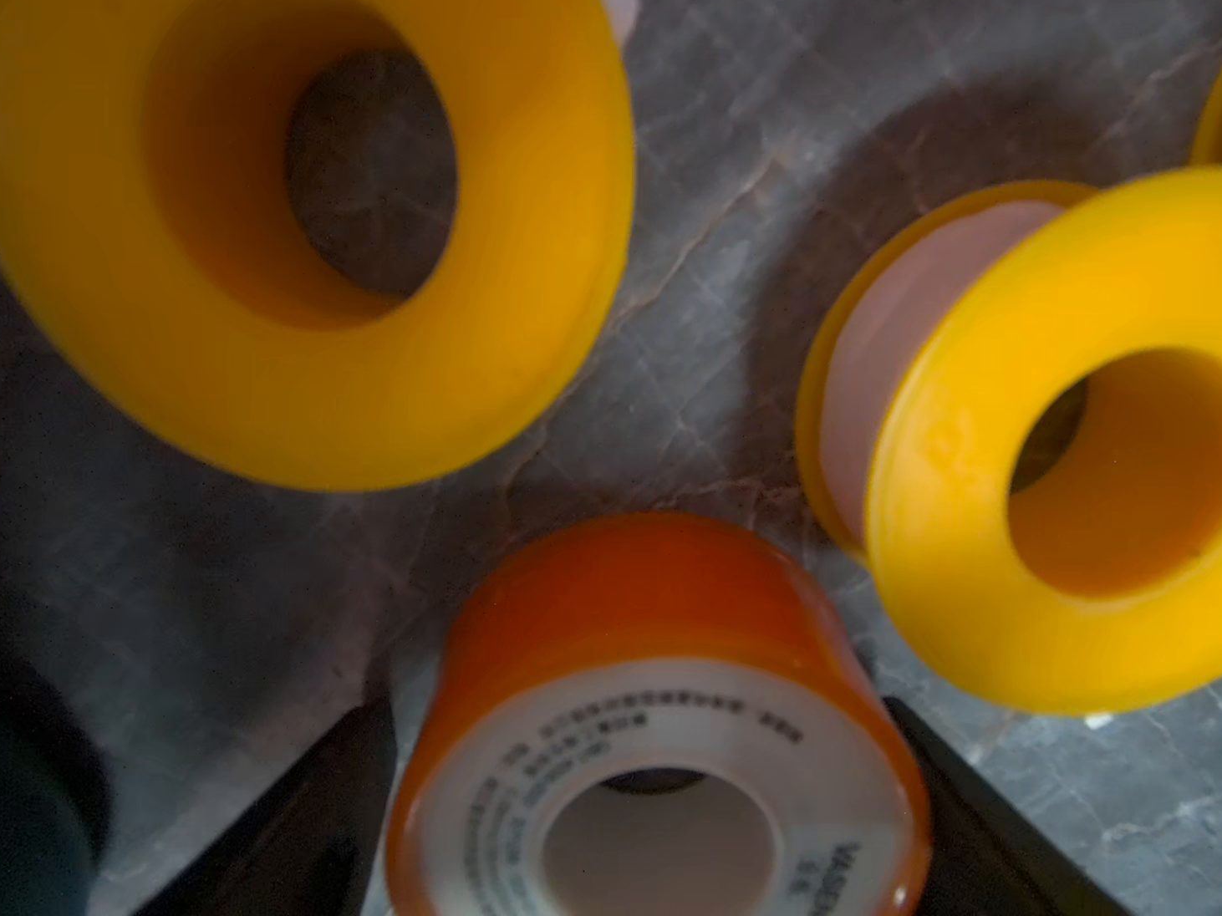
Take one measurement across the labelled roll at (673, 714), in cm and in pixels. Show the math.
True size ≈ 5.3 cm
Endpoints: (429, 714), (886, 714)
Size in pixels = 886 - 429 = 457 px
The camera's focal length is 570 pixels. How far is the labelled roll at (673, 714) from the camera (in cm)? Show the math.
Distance from the camera = focal length · true size / size in pixels = 570 · 5.3 / 457 = 6.6 cm
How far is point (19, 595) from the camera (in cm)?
8.7
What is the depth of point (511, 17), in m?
0.046
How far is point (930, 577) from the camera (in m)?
0.063
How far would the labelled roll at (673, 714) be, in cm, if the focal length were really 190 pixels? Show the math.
Distance from the camera = focal length · true size / size in pixels = 190 · 5.3 / 457 = 2.2 cm
